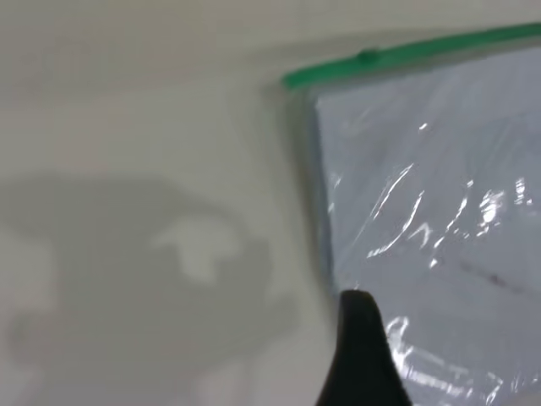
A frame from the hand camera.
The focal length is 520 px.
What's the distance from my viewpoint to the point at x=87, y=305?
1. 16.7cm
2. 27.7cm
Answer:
2. 27.7cm
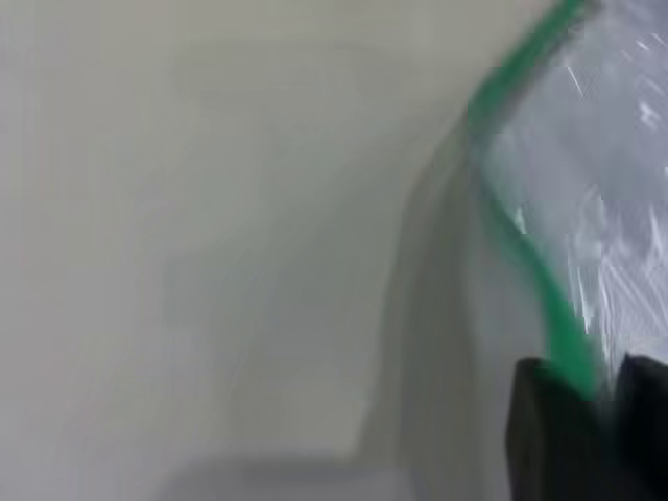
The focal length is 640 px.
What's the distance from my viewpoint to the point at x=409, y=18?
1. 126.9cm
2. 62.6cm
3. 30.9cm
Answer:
3. 30.9cm
